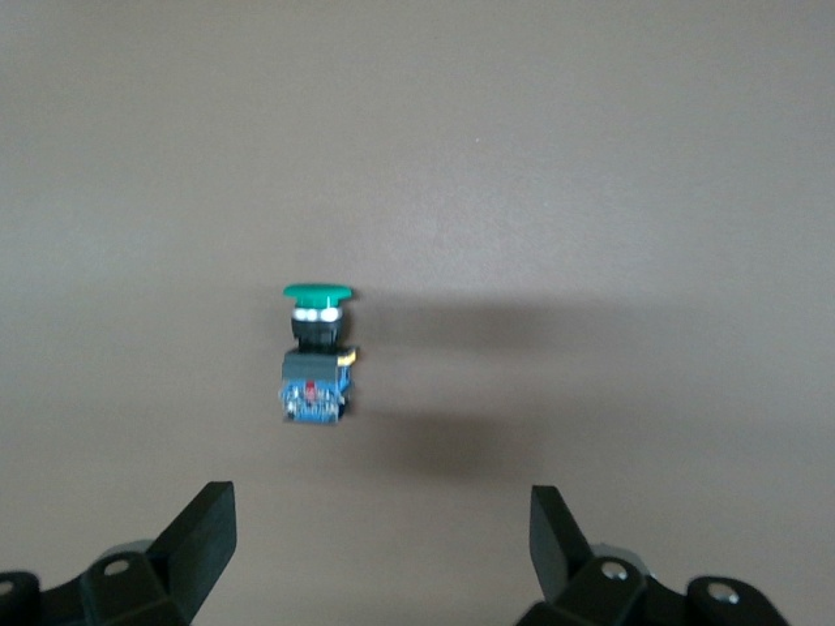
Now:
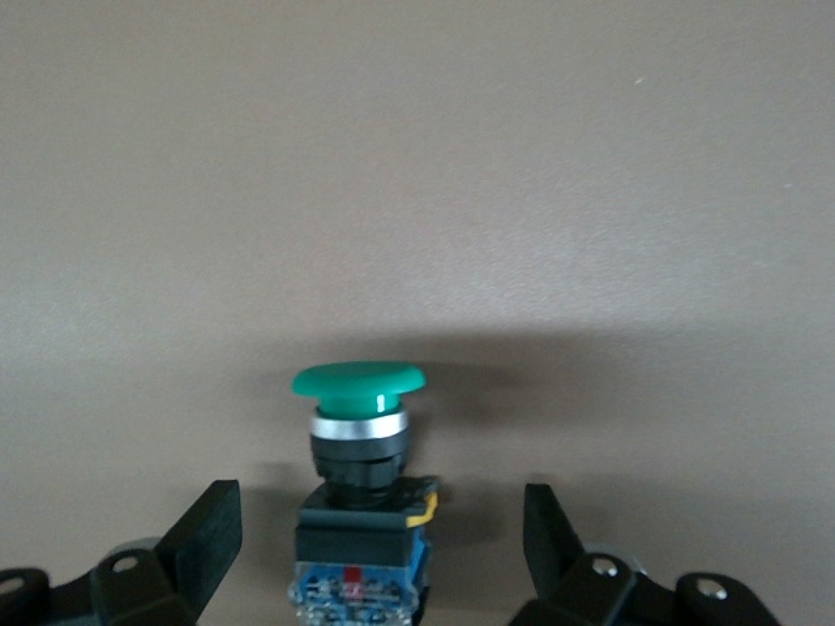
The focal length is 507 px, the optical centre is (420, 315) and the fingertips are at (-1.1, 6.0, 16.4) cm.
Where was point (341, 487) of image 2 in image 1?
[306, 344]
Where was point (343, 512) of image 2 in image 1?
[307, 355]
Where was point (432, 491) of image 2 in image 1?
[354, 351]
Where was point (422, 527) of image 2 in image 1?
[346, 367]
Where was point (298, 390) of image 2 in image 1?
[284, 293]
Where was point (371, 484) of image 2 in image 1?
[321, 342]
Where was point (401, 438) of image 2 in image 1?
[337, 322]
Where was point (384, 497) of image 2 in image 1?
[327, 350]
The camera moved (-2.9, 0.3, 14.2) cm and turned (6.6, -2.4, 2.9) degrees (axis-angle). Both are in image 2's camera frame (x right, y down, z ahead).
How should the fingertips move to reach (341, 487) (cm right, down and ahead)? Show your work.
Same point in image 1: (306, 344)
Lens distortion: small
Corrected for the turn = (306, 344) rotated by (-6.6, 2.4, -2.9) degrees = (330, 408)
Parallax in y = 408 − 487 = -79 px
Pixels from centre = 408 − 315 = 93 px
Depth = (focal length × move down − pixels from centre × move ahead) ÷ parallax = (507 × 0.3 − 93 × 14.2) ÷ (-79) = (152.1 − 1320.6) ÷ (-79) = -1168.5 ÷ (-79) = 14.8 cm
Right of the camera = (x − centre x) × depth ÷ focal length = (341 − 420) × 14.8 ÷ 507 = -2.3 cm
Down from the camera = (y − centre y) × depth ÷ focal length = (487 − 315) × 14.8 ÷ 507 = 5.0 cm
From the fingertips = (right, down, depth) − fingertips = (-2.3, 5.0, 14.8) − (-1.1, 6.0, 16.4) = (-1.2, -1.0, -1.6) cm
Would closing now pinch that exact spot? maybe
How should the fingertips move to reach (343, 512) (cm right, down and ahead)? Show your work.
Same point in image 1: (307, 355)
Lens distortion: small
Corrected for the turn = (307, 355) rotated by (-6.6, 2.4, -2.9) degrees = (331, 419)
Parallax in y = 419 − 512 = -93 px
Pixels from centre = 419 − 315 = 104 px
Depth = (focal length × move down − pixels from centre × move ahead) ÷ parallax = (507 × 0.3 − 104 × 14.2) ÷ (-93) = (152.1 − 1476.8) ÷ (-93) = -1324.7 ÷ (-93) = 14.2 cm
Right of the camera = (x − centre x) × depth ÷ focal length = (343 − 420) × 14.2 ÷ 507 = -2.2 cm
Down from the camera = (y − centre y) × depth ÷ focal length = (512 − 315) × 14.2 ÷ 507 = 5.5 cm
From the fingertips = (right, down, depth) − fingertips = (-2.2, 5.5, 14.2) − (-1.1, 6.0, 16.4) = (-1.1, -0.5, -2.2) cm
Would closing now pinch that exact spot? yes
